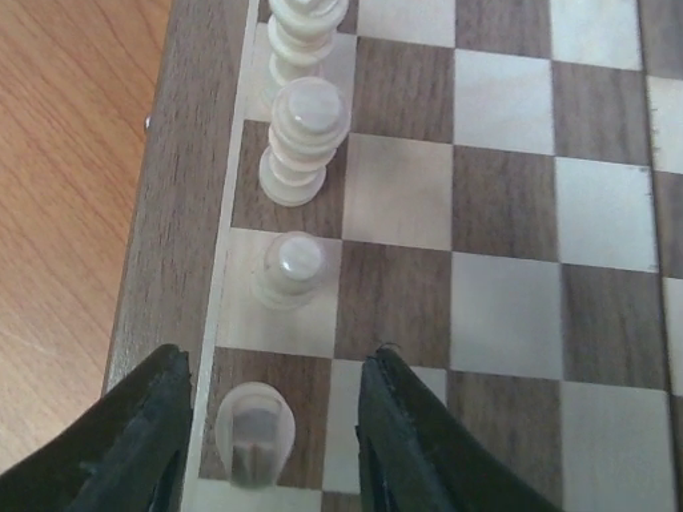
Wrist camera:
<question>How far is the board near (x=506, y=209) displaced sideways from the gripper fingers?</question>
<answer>62 millimetres to the right</answer>
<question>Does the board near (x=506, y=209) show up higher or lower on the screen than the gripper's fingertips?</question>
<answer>higher</answer>
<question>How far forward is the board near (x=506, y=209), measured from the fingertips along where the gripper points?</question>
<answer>57 millimetres</answer>
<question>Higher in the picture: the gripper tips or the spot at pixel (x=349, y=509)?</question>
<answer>the gripper tips</answer>
